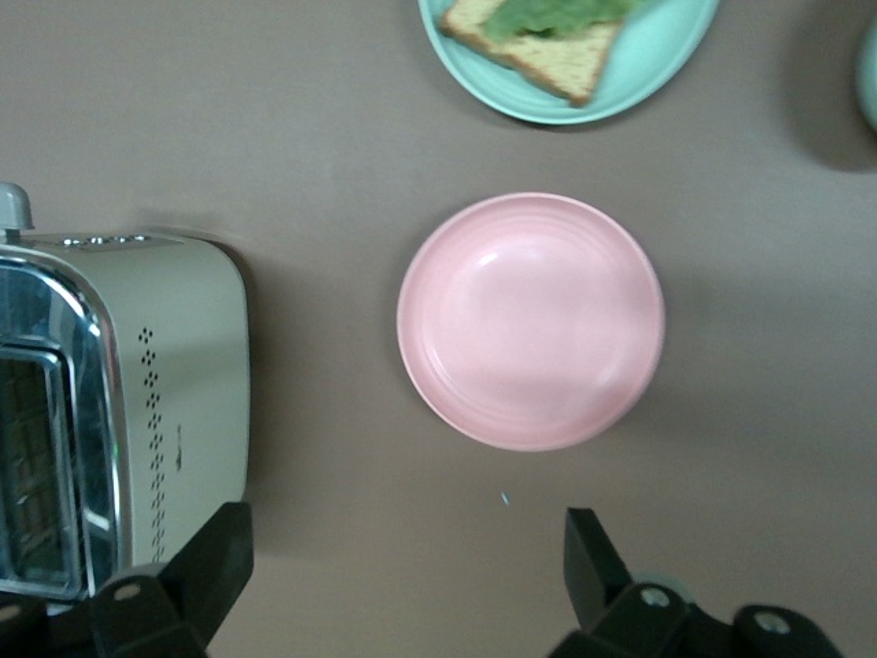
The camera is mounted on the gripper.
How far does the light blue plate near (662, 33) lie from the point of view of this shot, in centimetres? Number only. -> 36.0
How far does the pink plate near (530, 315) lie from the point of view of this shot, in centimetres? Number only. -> 42.4
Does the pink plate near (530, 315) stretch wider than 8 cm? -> yep
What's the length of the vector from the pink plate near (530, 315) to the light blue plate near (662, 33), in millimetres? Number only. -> 217
